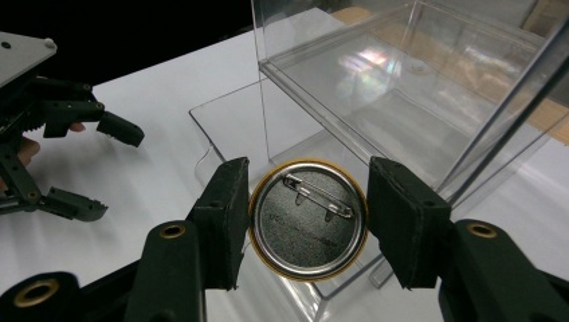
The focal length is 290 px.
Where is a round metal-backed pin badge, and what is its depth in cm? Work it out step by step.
Position in the image: (306, 205)
Edges: (308, 160), (308, 281)
Apparent size = 281 - 160 = 121 px
Real size ≈ 3.8 cm
Distance from the camera = focal length * real size / apparent size = 290 * 3.8 / 121 = 9.1 cm
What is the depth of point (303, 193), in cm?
9.6
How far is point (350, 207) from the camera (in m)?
0.093
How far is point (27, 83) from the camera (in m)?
0.231
